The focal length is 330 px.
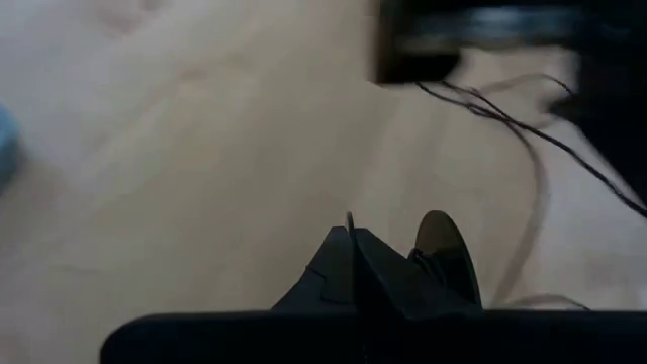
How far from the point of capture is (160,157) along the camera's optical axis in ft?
0.574

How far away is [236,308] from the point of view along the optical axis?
0.153 m

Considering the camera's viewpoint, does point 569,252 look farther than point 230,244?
Yes

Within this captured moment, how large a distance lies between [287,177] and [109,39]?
13.9 cm

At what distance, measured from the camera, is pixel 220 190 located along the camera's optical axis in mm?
177

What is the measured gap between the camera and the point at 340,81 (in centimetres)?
24.3

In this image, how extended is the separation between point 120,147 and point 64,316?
0.274 ft

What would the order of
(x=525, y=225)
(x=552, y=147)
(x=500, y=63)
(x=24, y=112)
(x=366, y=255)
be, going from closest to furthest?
(x=366, y=255) → (x=24, y=112) → (x=525, y=225) → (x=552, y=147) → (x=500, y=63)

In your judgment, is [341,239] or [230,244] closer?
[341,239]

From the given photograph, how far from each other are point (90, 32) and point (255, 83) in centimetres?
10.1

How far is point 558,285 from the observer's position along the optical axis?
0.219 metres

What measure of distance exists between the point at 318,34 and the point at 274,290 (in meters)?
0.199

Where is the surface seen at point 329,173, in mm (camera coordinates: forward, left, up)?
(203, -2, 7)

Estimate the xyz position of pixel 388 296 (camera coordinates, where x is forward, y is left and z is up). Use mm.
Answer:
(67, -13, -23)

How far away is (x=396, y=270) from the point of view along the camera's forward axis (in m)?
0.073

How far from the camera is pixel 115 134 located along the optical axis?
173mm

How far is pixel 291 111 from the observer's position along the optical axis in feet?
0.711

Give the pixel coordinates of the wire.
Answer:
(348, 218)
